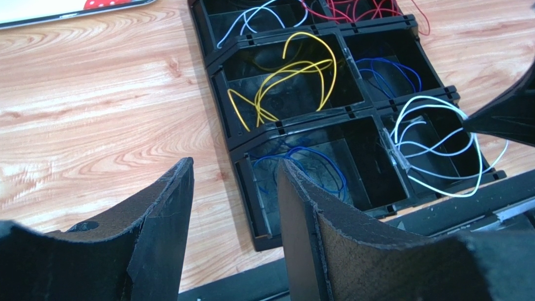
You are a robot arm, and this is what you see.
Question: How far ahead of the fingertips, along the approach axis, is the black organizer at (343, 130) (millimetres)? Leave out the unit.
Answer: 179

